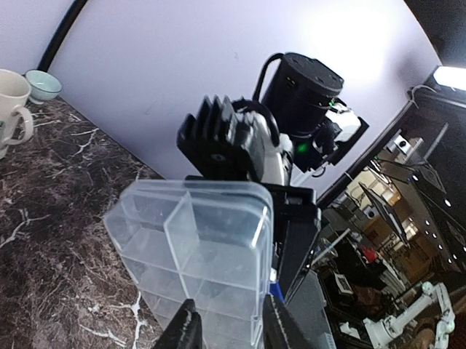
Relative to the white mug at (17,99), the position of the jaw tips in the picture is lower.
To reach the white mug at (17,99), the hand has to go left.
